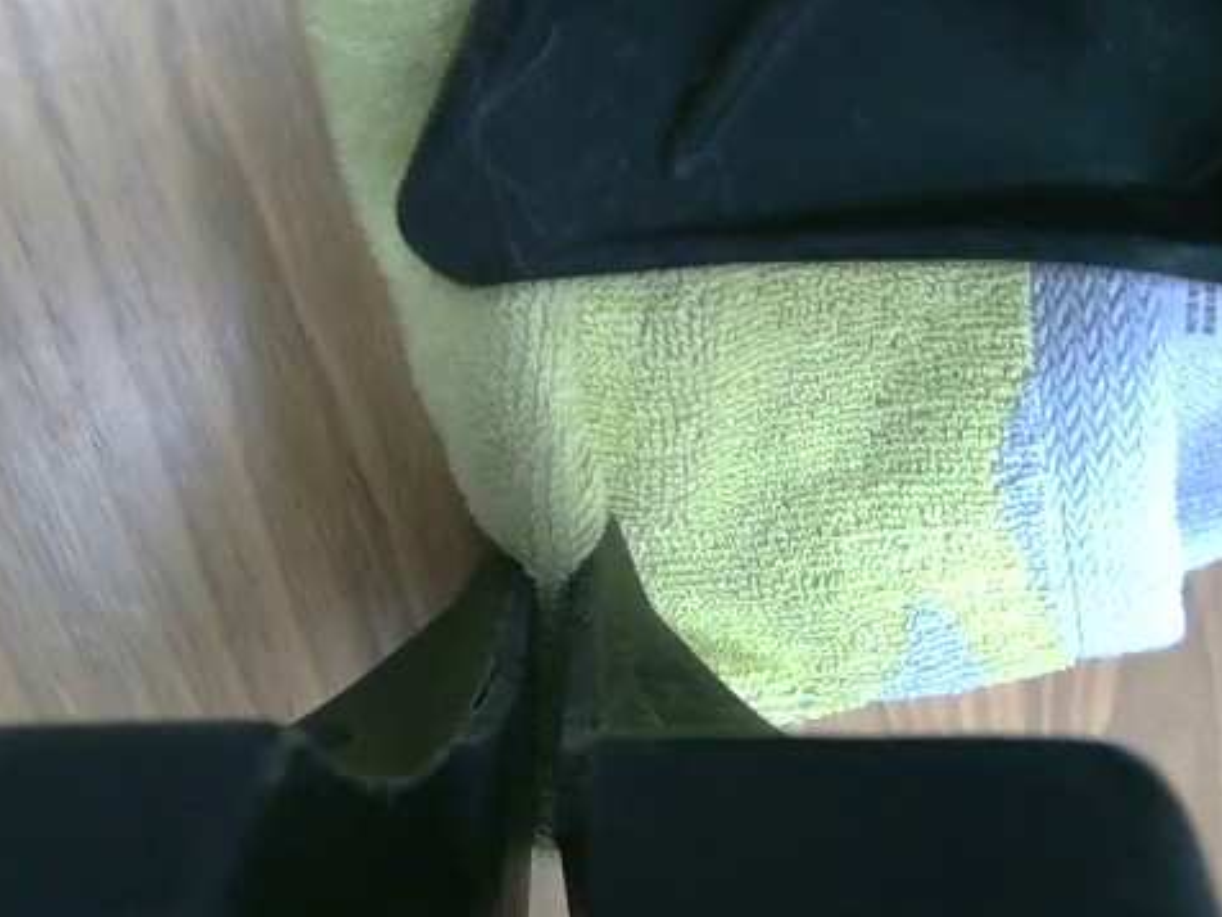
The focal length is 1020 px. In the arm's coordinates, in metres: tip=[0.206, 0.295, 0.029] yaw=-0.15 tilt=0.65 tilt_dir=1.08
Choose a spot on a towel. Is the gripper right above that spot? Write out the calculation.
Towel: pixel (851, 435)
Where the gripper would land: (558, 536)
Gap right in the image ≈ 0.040 m
Gap up in the image ≈ 0.016 m
Image right, in the arm's axes = (cos(yaw), sin(yaw)) = (cos(-0.15), sin(-0.15)) = (0.989, -0.149)
Image up, in the arm's axes = (-sin(yaw), cos(yaw)) = (0.149, 0.989)
Move = gap right × image right + gap up × image up = 0.040 × (0.989, -0.149) + 0.016 × (0.149, 0.989) = (0.042, 0.010) m
Target = tip + move = (0.206, 0.295) + (0.042, 0.010) = (0.248, 0.305) m
Distance to move = √(0.042² + 0.010²) = 0.043 m
Lined up (within 0.02 m)? 0.043 ≥ 0.02, so no
